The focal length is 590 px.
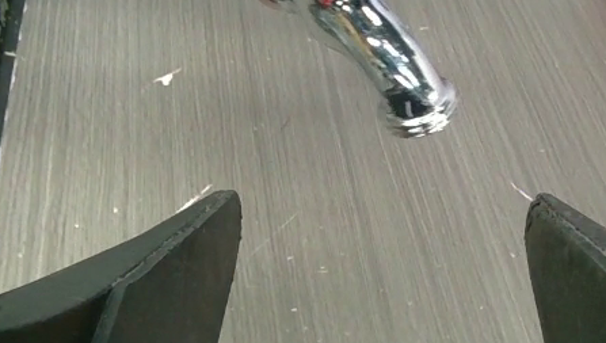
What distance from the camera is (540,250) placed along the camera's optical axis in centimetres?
13.0

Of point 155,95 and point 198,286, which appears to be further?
point 155,95

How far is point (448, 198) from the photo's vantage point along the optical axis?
444 mm

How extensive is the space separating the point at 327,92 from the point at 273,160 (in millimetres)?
83

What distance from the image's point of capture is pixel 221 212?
14.0 centimetres

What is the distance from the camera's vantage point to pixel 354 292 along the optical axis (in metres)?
0.388

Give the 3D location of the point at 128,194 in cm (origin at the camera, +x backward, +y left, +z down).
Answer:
(-39.6, 10.9, 1.4)

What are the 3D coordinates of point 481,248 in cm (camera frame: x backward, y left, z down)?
(-42.5, -13.3, 5.7)

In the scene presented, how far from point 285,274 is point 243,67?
0.578 ft

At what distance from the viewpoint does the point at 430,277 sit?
1.329 ft

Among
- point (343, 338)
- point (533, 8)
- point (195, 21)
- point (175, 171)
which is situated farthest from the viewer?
point (533, 8)

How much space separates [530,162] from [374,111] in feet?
0.468

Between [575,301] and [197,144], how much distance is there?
34.7cm

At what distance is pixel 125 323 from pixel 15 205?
0.319 meters

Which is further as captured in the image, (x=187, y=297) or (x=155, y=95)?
(x=155, y=95)

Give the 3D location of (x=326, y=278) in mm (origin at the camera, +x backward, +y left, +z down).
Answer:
(-390, -17, 69)

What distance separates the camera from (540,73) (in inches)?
21.60

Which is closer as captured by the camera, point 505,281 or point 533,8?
point 505,281

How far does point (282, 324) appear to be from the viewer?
1.209 feet

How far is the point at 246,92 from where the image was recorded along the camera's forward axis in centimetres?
45.9

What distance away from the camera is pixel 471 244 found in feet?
1.395

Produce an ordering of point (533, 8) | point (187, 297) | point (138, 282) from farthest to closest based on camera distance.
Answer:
point (533, 8), point (187, 297), point (138, 282)

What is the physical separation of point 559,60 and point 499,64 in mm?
77
